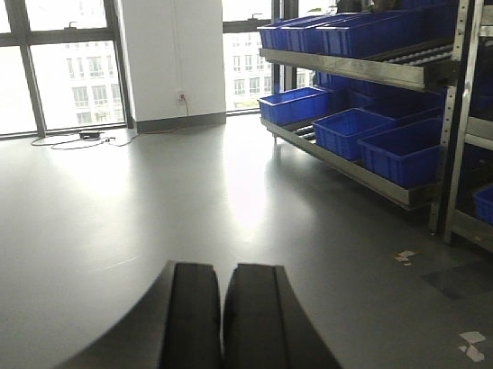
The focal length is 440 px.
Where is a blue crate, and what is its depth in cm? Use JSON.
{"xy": [399, 162], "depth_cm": 195.3}
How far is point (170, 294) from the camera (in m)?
0.103
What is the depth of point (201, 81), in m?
4.230
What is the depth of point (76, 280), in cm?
191.0
